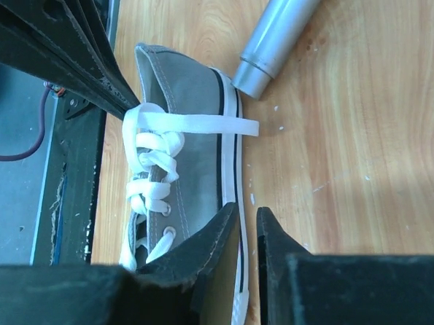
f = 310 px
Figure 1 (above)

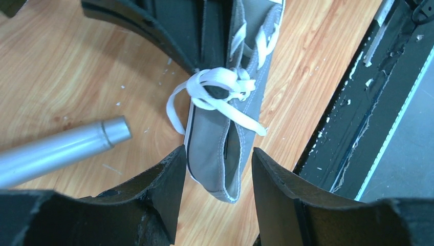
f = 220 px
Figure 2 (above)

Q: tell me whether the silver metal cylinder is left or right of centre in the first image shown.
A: right
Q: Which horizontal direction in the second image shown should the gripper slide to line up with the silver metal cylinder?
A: left
